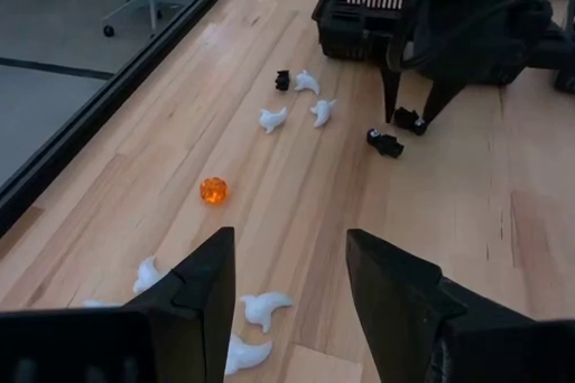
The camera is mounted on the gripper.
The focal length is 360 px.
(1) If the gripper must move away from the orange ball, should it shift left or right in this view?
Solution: right
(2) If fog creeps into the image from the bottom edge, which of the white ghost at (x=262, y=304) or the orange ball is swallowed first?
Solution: the white ghost
